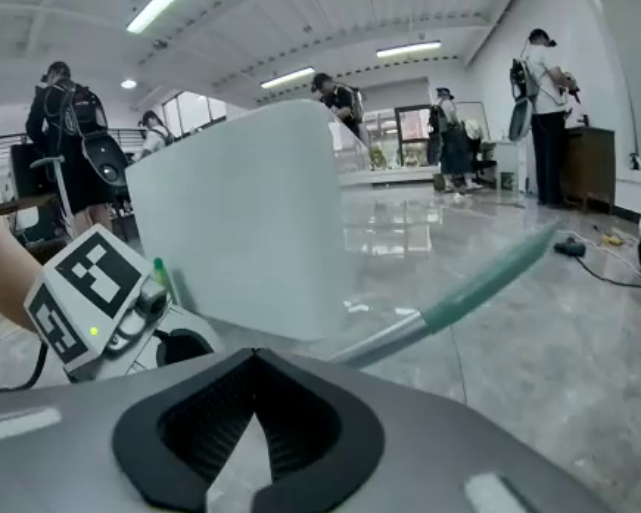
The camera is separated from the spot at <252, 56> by 3063 millimeters.
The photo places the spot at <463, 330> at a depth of 562 millimeters.
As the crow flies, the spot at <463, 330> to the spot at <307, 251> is 468 millimeters.
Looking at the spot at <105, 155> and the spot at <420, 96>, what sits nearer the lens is the spot at <105, 155>.
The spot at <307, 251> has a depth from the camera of 500 millimeters.
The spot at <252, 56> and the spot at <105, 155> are 3559 millimeters apart.
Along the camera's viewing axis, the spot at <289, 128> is 420 millimeters out.
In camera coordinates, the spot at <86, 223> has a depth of 997 millimeters.
